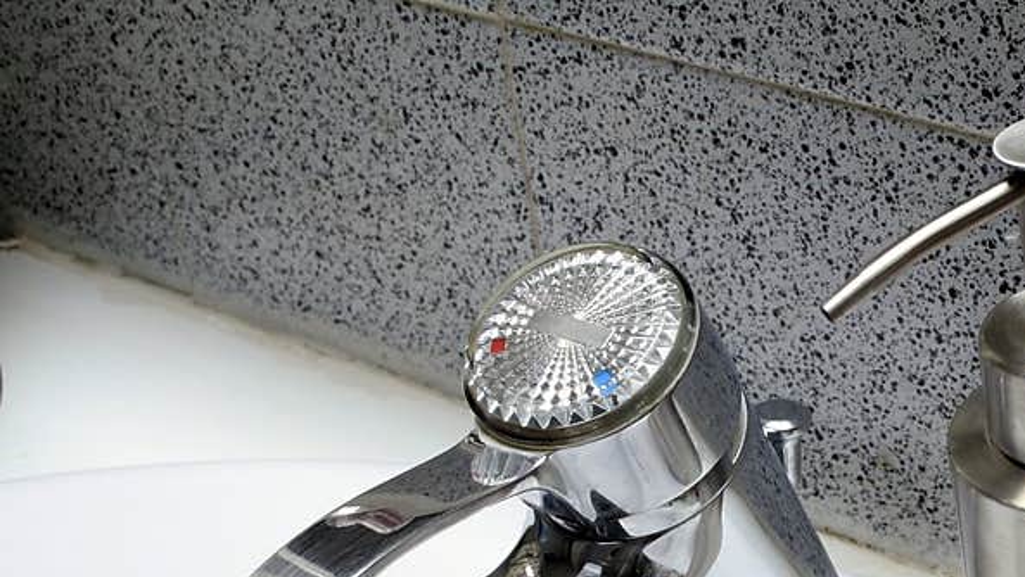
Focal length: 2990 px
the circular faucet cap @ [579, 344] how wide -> ~2.0 in
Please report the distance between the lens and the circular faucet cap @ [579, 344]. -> ~24.5 in
